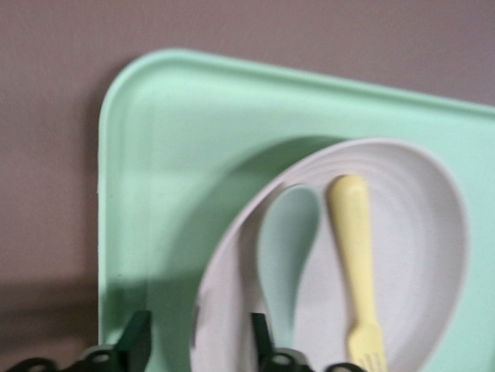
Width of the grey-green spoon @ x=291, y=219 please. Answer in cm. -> That'd be about 2.7 cm.
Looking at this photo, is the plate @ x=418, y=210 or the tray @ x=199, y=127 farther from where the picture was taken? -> The plate, I'd say.
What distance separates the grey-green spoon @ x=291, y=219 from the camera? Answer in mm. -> 179 mm.
